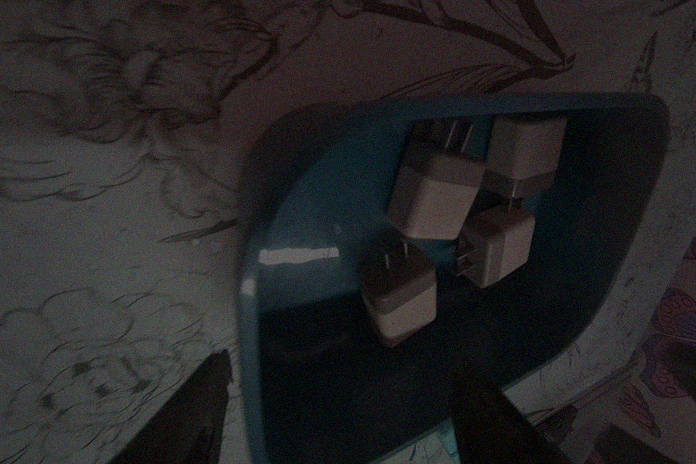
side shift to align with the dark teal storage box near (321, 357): Left 1.3 cm
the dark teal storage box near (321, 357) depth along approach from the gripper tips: 7.4 cm
